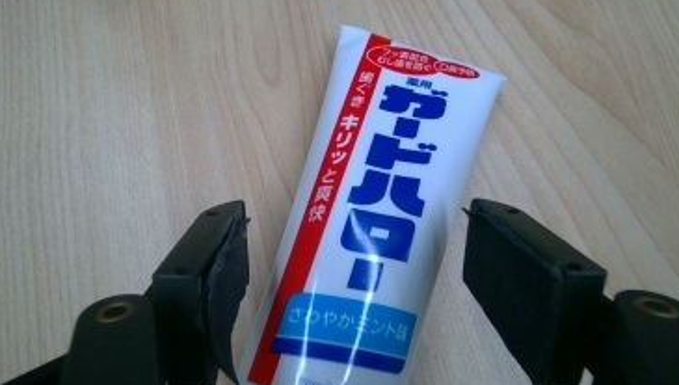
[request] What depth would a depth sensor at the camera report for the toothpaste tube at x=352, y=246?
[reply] Close to 10.0cm.
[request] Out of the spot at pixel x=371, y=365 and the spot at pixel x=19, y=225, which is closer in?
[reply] The spot at pixel x=371, y=365 sits closer.
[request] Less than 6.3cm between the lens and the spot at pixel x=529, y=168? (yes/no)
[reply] no
